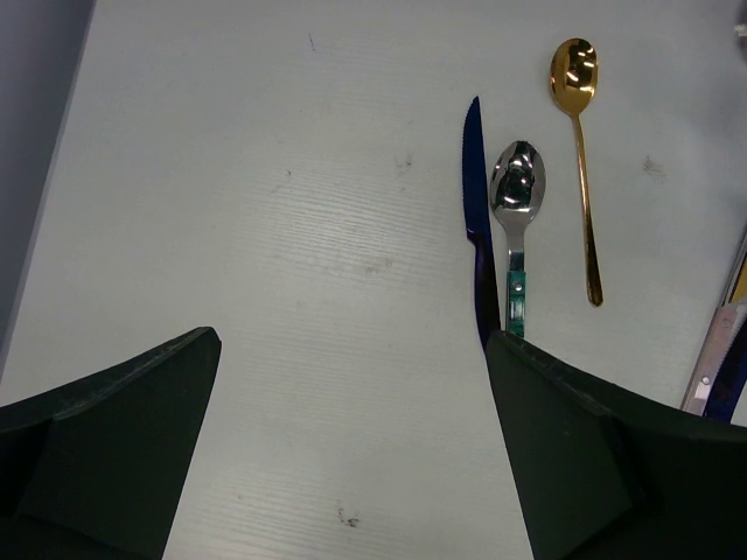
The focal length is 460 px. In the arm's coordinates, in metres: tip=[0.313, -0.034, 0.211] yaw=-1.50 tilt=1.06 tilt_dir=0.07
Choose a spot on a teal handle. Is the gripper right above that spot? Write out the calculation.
Teal handle: at (517, 277)
Going straight down, the gripper lands at: (361, 355)
Gap right in the image ≈ 0.115 m
Gap up in the image ≈ 0.057 m
Image right, in the arm's axes = (cos(yaw), sin(yaw)) = (cos(-1.50), sin(-1.50)) = (0.071, -0.997)
Image up, in the arm's axes = (-sin(yaw), cos(yaw)) = (0.997, 0.071)
Move = gap right × image right + gap up × image up = 0.115 × (0.071, -0.997) + 0.057 × (0.997, 0.071) = (0.065, -0.111) m
New position = tip + move = (0.313, -0.034) + (0.065, -0.111) = (0.378, -0.145) m
Length of the move = √(0.065² + (-0.111)²) = 0.129 m
Lined up (within 0.02 m)? 0.129 ≥ 0.02, so no
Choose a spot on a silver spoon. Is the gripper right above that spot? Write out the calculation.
Silver spoon: at (517, 181)
Going straight down, the gripper lands at: (361, 355)
Gap right in the image ≈ 0.113 m
Gap up in the image ≈ 0.125 m
Image right, in the arm's axes = (cos(yaw), sin(yaw)) = (cos(-1.50), sin(-1.50)) = (0.071, -0.997)
Image up, in the arm's axes = (-sin(yaw), cos(yaw)) = (0.997, 0.071)
Move = gap right × image right + gap up × image up = 0.113 × (0.071, -0.997) + 0.125 × (0.997, 0.071) = (0.133, -0.104) m
New position = tip + move = (0.313, -0.034) + (0.133, -0.104) = (0.446, -0.138) m
Length of the move = √(0.133² + (-0.104)²) = 0.169 m
Lined up (within 0.02 m)? 0.169 ≥ 0.02, so no
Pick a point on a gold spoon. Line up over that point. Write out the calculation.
Gold spoon: at (574, 67)
Going straight down, the gripper lands at: (361, 355)
Gap right in the image ≈ 0.163 m
Gap up in the image ≈ 0.218 m
Image right, in the arm's axes = (cos(yaw), sin(yaw)) = (cos(-1.50), sin(-1.50)) = (0.071, -0.997)
Image up, in the arm's axes = (-sin(yaw), cos(yaw)) = (0.997, 0.071)
Move = gap right × image right + gap up × image up = 0.163 × (0.071, -0.997) + 0.218 × (0.997, 0.071) = (0.229, -0.147) m
New position = tip + move = (0.313, -0.034) + (0.229, -0.147) = (0.542, -0.181) m
Length of the move = √(0.229² + (-0.147)²) = 0.272 m
Lined up already (within 0.02 m)? 0.272 ≥ 0.02, so no
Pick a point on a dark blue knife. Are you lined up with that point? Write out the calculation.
Dark blue knife: at (473, 151)
Going straight down, the gripper lands at: (361, 355)
Gap right in the image ≈ 0.086 m
Gap up in the image ≈ 0.158 m
Image right, in the arm's axes = (cos(yaw), sin(yaw)) = (cos(-1.50), sin(-1.50)) = (0.071, -0.997)
Image up, in the arm's axes = (-sin(yaw), cos(yaw)) = (0.997, 0.071)
Move = gap right × image right + gap up × image up = 0.086 × (0.071, -0.997) + 0.158 × (0.997, 0.071) = (0.164, -0.075) m
New position = tip + move = (0.313, -0.034) + (0.164, -0.075) = (0.477, -0.109) m
Length of the move = √(0.164² + (-0.075)²) = 0.180 m
Lined up (within 0.02 m)? 0.180 ≥ 0.02, so no
